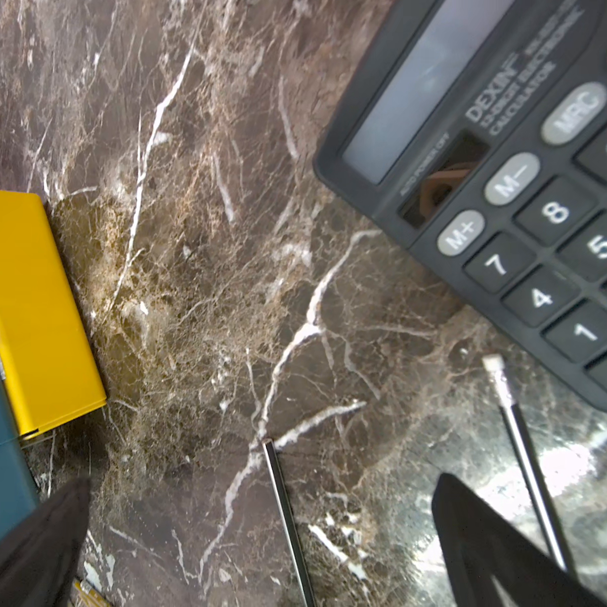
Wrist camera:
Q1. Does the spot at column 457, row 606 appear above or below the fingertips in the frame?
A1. below

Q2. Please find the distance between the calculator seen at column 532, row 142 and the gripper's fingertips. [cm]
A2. ~13.7 centimetres

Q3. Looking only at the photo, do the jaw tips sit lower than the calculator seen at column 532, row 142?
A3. yes

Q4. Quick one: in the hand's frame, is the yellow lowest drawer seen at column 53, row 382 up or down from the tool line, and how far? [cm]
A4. down 9.0 centimetres

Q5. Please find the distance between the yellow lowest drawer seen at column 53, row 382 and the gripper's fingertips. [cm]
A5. ~24.7 centimetres

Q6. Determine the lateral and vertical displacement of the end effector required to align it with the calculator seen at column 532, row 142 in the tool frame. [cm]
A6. right 9.1 centimetres / up 8.2 centimetres

